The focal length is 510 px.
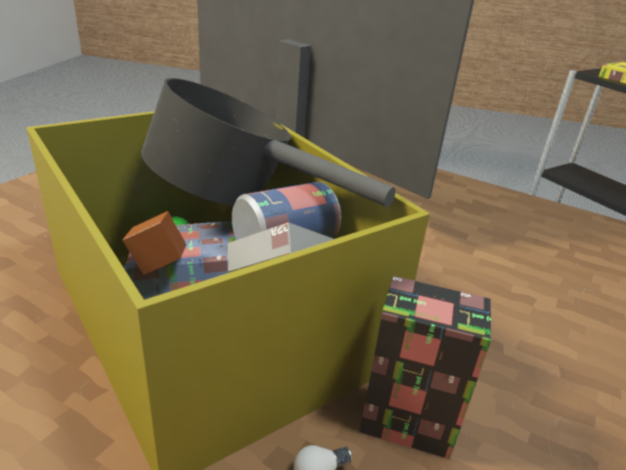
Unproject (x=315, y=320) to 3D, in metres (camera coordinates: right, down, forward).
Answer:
(0.002, 0.083, 0.496)

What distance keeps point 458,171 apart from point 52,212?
2.475 meters

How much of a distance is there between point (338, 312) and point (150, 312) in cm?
20.1

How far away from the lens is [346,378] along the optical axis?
0.581 m

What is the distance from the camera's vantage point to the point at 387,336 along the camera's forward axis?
47.7 cm

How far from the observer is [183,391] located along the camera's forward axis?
434mm

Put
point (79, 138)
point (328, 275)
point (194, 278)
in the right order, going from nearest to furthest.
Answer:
point (328, 275) → point (194, 278) → point (79, 138)

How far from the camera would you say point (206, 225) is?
730 mm

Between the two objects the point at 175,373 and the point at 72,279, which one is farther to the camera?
the point at 72,279

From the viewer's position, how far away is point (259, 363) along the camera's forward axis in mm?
477

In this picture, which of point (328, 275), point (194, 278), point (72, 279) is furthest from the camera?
point (72, 279)

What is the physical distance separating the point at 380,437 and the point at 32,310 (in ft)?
1.555

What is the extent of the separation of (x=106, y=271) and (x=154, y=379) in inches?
3.90

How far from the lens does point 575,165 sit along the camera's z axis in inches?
58.84

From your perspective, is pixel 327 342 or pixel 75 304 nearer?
pixel 327 342

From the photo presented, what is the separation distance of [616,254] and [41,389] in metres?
0.922

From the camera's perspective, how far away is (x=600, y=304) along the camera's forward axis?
78.5cm

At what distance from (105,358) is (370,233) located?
329mm

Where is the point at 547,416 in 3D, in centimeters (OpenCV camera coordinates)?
(27.0, 20.9, 59.2)

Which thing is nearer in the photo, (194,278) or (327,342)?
(327,342)

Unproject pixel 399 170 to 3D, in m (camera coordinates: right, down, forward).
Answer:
(0.142, -0.105, 0.846)

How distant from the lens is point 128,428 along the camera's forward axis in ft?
1.759

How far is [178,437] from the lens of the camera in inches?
18.07
